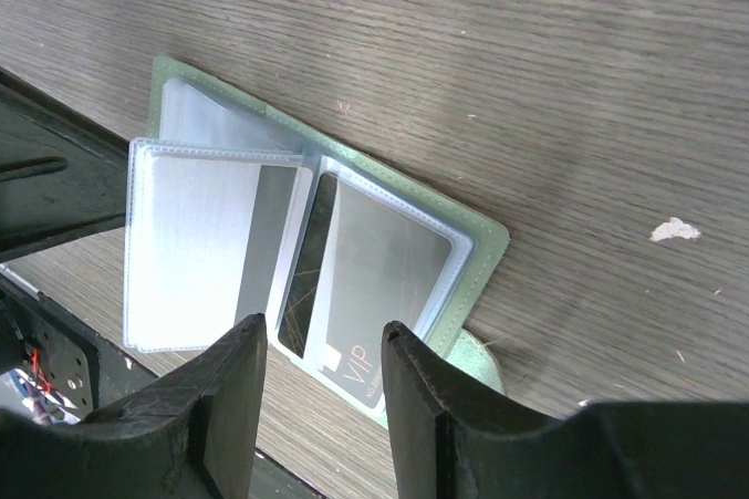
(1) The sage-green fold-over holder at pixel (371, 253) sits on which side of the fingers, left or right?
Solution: right
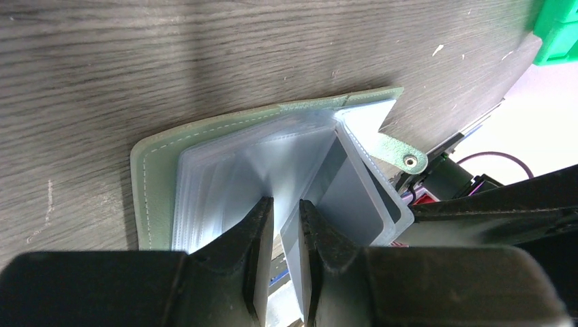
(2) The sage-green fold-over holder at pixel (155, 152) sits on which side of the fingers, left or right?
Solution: left
